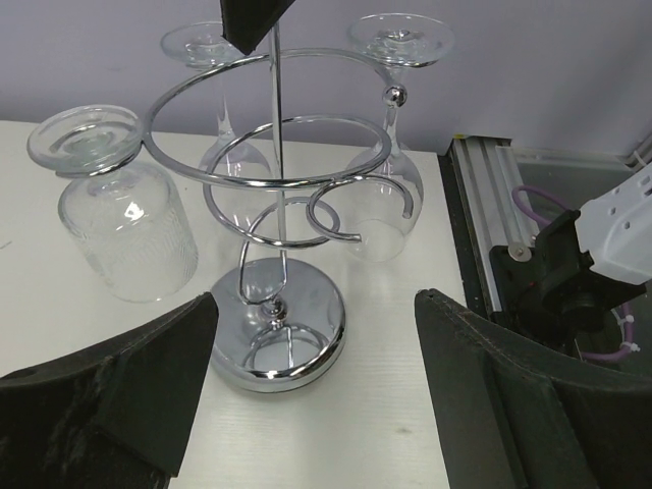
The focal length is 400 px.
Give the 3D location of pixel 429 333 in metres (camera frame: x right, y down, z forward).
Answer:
(0.031, 0.026, 0.124)

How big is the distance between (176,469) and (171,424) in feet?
0.05

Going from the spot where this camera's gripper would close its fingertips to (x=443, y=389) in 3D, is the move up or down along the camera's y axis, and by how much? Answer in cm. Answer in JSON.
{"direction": "down", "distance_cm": 2.0}

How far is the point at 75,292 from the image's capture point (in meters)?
0.42

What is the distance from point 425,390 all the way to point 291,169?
33.2 centimetres

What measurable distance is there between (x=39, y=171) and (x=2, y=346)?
9.44 inches

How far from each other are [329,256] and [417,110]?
26.6 cm

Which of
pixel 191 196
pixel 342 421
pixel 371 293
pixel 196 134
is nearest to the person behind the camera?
pixel 342 421

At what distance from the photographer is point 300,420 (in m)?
0.37

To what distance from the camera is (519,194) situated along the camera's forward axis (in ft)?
1.84

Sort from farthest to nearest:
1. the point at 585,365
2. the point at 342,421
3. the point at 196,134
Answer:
the point at 196,134
the point at 342,421
the point at 585,365

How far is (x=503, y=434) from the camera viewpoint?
74 millimetres

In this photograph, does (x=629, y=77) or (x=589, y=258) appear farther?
(x=629, y=77)

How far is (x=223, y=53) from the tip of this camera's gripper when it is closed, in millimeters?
213

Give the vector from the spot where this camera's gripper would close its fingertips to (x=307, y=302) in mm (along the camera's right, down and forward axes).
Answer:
(-16, 36, 271)

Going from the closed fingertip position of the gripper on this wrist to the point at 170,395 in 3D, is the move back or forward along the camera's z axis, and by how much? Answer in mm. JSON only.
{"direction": "back", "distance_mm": 44}

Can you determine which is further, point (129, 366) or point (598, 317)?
point (598, 317)

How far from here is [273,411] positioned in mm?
374

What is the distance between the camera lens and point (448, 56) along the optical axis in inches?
20.16

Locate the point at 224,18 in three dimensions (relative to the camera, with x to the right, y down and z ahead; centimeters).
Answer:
(-4.8, -10.6, 18.2)

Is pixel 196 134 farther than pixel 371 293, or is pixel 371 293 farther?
pixel 196 134

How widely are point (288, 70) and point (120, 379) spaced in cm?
52.1

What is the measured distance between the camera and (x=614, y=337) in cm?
44.5

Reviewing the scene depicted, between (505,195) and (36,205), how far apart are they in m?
0.61

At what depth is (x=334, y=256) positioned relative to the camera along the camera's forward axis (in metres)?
0.48

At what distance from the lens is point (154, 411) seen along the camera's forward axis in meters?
0.10

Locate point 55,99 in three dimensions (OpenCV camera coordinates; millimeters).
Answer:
(-391, -215, 564)
